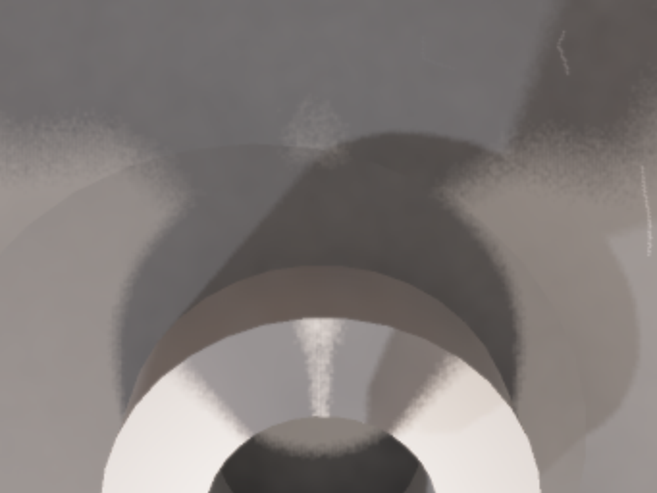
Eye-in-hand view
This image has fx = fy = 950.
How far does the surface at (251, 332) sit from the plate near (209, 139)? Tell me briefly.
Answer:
It comes to 1.1 inches.
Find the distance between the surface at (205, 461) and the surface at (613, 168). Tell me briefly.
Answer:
Roughly 2.6 inches in a straight line.
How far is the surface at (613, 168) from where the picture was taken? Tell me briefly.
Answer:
Its depth is about 5.0 inches.
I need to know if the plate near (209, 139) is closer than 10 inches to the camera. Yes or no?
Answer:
yes
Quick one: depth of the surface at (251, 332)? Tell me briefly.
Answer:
4.8 inches from the camera.
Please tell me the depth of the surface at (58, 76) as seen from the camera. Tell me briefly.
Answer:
About 4.8 inches.
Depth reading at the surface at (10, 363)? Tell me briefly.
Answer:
5.6 inches from the camera.
